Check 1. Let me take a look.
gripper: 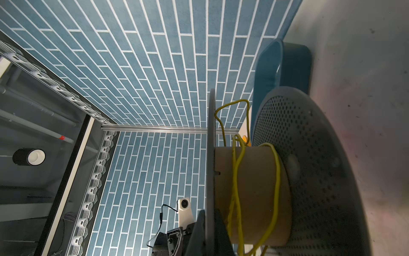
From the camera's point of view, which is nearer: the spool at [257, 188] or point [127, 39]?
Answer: The spool at [257, 188]
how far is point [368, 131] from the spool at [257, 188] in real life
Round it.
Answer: ~17 centimetres
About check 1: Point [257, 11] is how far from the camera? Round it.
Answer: ~37 centimetres
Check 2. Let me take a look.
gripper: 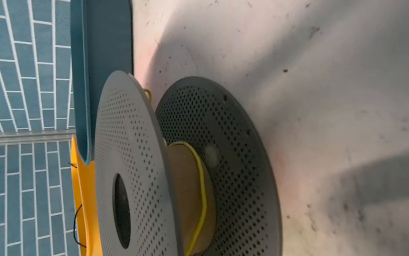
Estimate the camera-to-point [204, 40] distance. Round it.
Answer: ~19 centimetres
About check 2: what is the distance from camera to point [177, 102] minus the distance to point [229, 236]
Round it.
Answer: ~5 centimetres
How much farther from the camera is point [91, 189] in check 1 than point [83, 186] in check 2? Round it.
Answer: 45 centimetres
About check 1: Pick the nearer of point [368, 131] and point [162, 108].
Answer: Point [368, 131]
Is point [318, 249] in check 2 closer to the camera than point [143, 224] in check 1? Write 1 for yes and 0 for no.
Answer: 1
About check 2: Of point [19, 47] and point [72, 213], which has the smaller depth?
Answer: Point [19, 47]
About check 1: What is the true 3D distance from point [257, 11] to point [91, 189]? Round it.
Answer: ~113 centimetres
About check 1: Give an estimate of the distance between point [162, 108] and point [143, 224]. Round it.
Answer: ~61 centimetres
